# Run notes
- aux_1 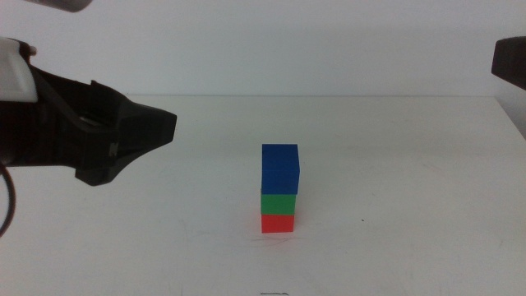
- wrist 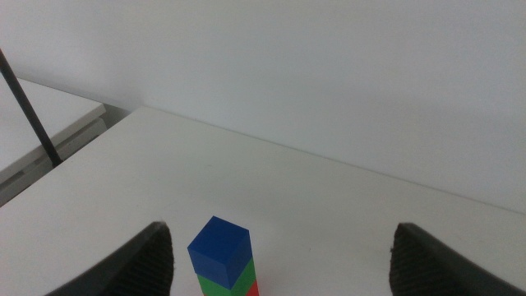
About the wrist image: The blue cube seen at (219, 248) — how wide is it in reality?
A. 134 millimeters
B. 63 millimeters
B.
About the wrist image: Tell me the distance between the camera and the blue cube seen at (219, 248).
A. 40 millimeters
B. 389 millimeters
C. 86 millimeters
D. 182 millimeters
B.
